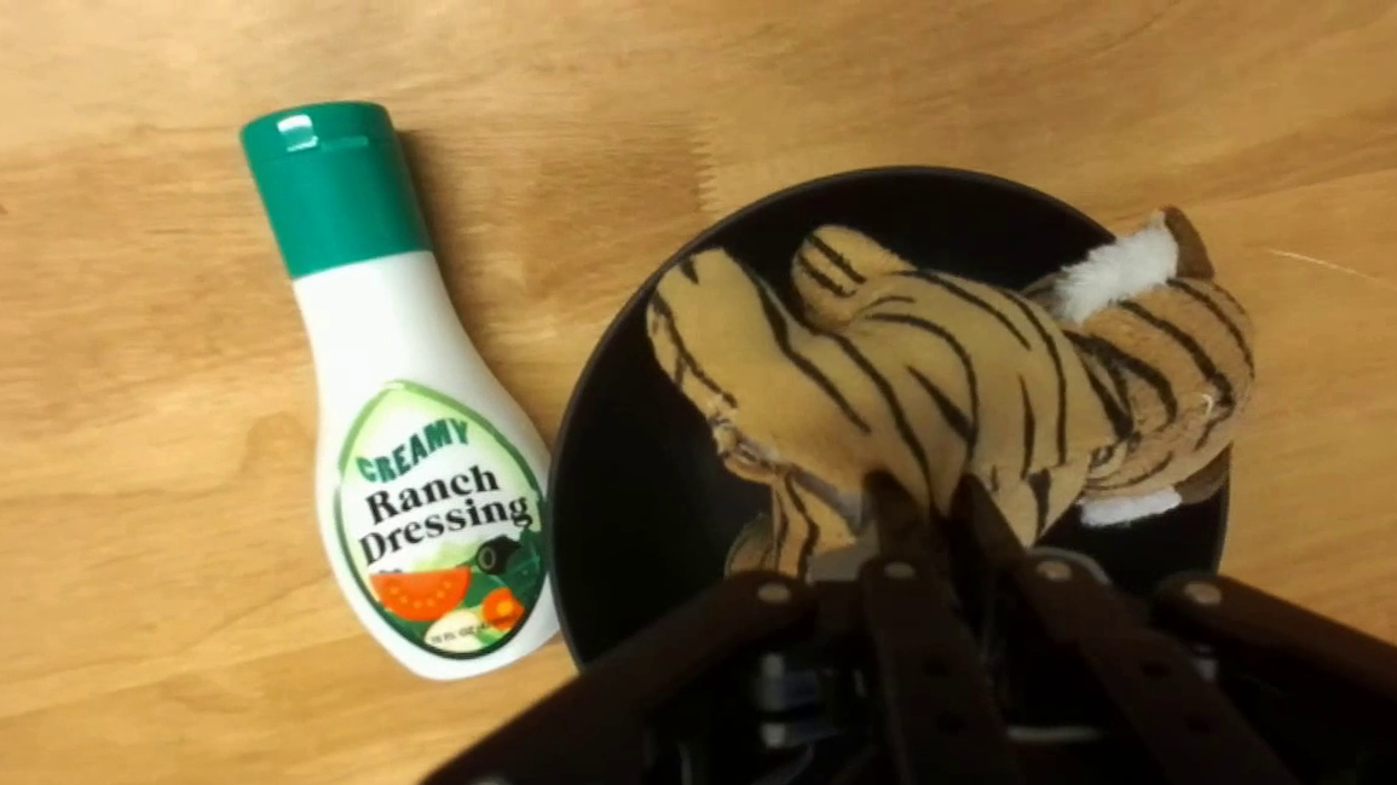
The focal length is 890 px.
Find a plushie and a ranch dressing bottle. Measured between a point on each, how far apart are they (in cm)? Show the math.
Plushie: at (950, 351), depth ≈ 17.1 cm
Ranch dressing bottle: at (393, 351), depth ≈ 22.0 cm
Gap in the image plane ≈ 12.7 cm
Depth gap = 22.0 − 17.1 = 4.9 cm
Straight-line distance = √(gap in the image plane² + depth gap²) = √(12.7² + 4.9²) = 13.6 cm
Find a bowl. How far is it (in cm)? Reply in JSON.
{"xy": [641, 519], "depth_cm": 24.5}
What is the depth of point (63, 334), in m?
0.24
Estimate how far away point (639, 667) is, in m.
0.10
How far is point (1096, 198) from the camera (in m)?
0.27
